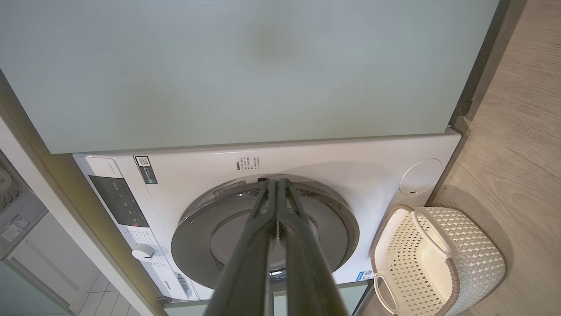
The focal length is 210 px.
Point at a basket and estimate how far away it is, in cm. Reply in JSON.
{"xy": [433, 238], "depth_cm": 40.2}
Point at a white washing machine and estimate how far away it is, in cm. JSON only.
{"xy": [176, 193], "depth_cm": 43.8}
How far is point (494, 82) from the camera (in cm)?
40.3
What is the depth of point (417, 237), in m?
0.59
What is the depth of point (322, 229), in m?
0.51
